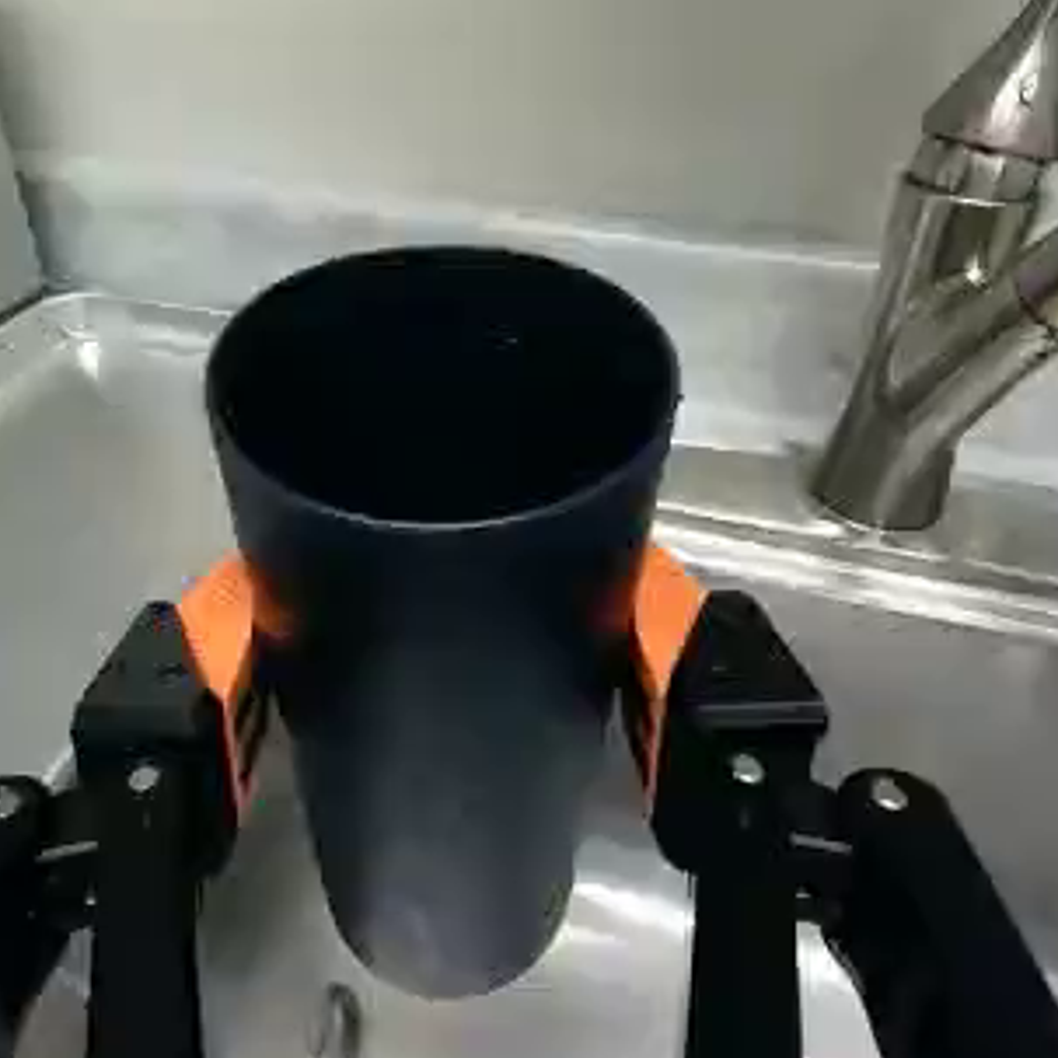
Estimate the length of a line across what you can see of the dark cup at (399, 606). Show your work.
True size ≈ 15.6 cm
Edge pixels: (339, 924), (468, 248)
Size in pixels = sqrt((468 - 339)^2 + (924 - 248)^2) = 688 px
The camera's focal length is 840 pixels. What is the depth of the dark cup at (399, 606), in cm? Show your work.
Distance = focal length * true size / size in pixels = 840 * 15.6 / 688 = 19.0 cm
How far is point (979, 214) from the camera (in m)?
0.289
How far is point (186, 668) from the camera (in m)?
0.139
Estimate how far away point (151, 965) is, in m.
0.098
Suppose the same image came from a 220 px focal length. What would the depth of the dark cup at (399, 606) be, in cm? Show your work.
Distance = focal length * true size / size in pixels = 220 * 15.6 / 688 = 5.0 cm
